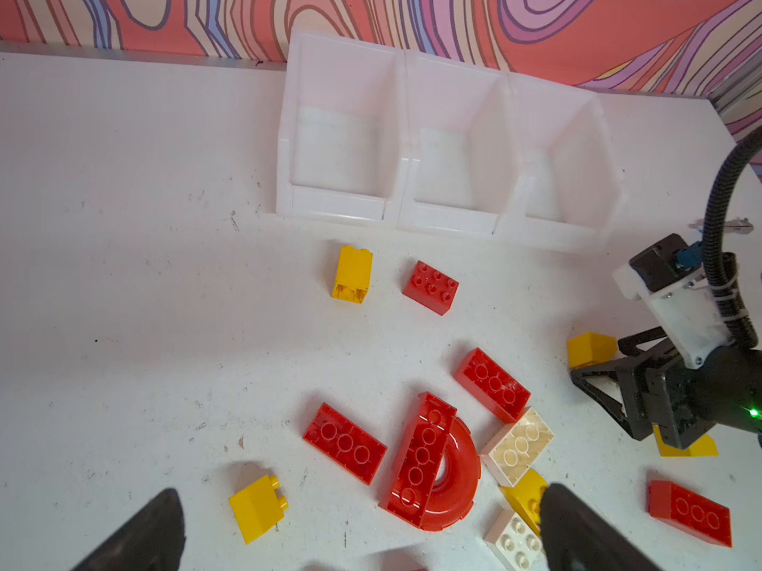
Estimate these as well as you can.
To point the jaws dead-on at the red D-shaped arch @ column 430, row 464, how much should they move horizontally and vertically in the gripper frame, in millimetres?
right: 63; down: 159
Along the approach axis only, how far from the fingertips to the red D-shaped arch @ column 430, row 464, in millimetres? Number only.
152
